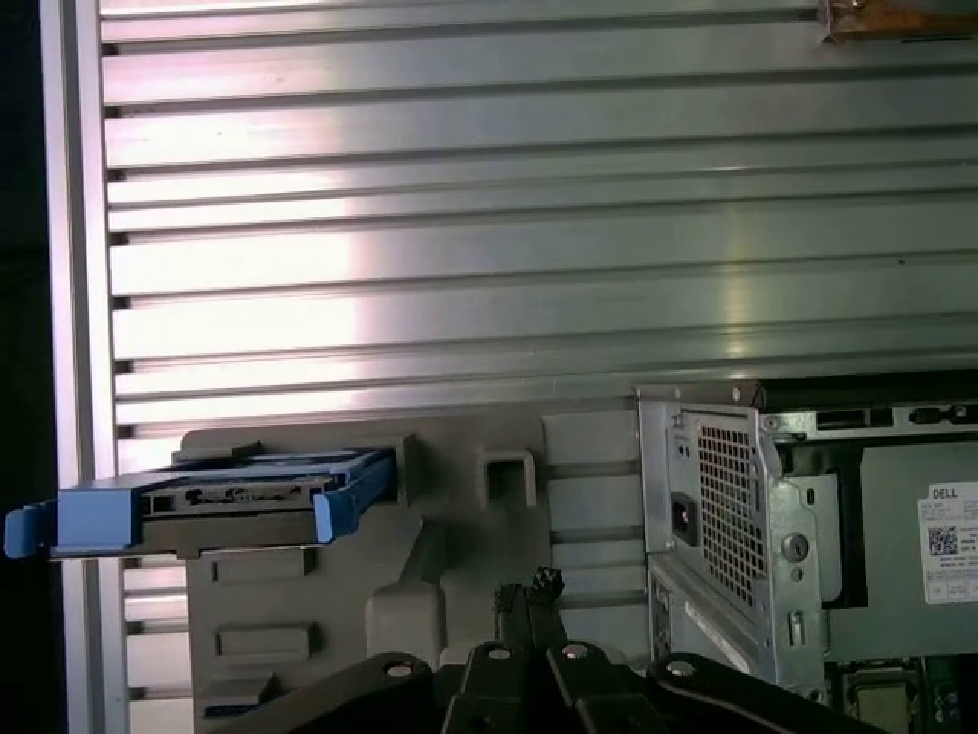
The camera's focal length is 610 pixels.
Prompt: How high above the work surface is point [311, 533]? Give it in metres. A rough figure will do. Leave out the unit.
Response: 0.16

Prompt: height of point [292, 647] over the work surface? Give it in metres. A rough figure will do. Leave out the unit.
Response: 0.02

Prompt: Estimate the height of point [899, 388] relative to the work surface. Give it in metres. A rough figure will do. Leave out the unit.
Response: 0.17

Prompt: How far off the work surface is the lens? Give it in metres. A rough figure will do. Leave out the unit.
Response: 0.37

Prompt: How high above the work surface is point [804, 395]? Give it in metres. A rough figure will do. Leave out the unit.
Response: 0.17

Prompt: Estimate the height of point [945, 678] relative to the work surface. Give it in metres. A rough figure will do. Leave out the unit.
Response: 0.02

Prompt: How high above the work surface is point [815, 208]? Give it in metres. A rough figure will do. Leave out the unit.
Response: 0.00

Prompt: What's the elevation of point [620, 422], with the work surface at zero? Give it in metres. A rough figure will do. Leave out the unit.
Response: 0.00

